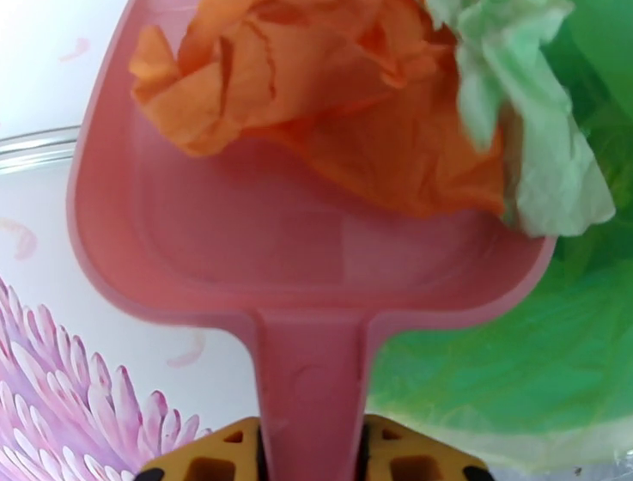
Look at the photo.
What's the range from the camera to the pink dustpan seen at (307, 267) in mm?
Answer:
108
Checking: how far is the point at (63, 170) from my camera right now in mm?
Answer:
338
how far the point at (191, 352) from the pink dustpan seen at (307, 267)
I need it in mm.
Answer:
311
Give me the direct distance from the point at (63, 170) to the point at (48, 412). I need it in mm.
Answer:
278
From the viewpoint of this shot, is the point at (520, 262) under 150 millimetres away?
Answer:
yes
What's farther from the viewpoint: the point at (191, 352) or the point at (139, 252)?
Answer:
point at (191, 352)
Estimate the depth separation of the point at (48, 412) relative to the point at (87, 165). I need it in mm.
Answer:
183
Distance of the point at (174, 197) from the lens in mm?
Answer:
107
